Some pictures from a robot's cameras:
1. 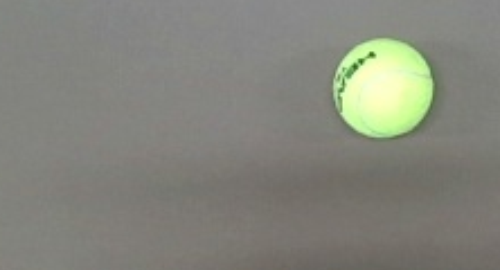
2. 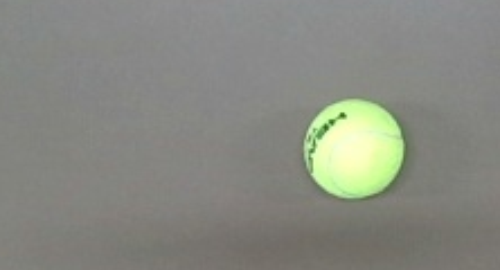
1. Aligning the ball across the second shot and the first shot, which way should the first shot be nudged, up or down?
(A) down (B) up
A
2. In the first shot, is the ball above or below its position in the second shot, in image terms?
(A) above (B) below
A
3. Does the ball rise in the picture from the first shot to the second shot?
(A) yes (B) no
B
